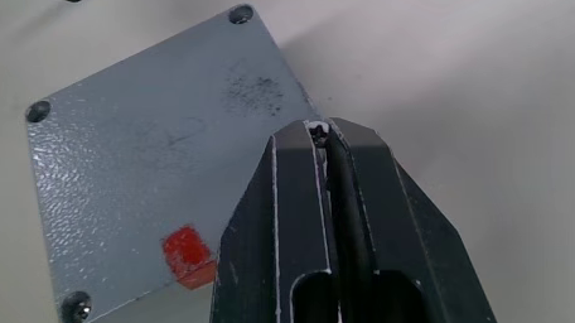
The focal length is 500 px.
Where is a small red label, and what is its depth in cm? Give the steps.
Pixel: (188, 256)
Endpoints: (174, 234), (205, 284)
Apparent span = sqrt((205 - 174)^2 + (284 - 234)^2) = 59 px
True span: about 1.3 cm
Distance = focal length * true span / apparent span = 500 * 1.3 / 59 = 11.0 cm
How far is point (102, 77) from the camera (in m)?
0.143
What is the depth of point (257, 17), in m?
0.146
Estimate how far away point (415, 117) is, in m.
0.183
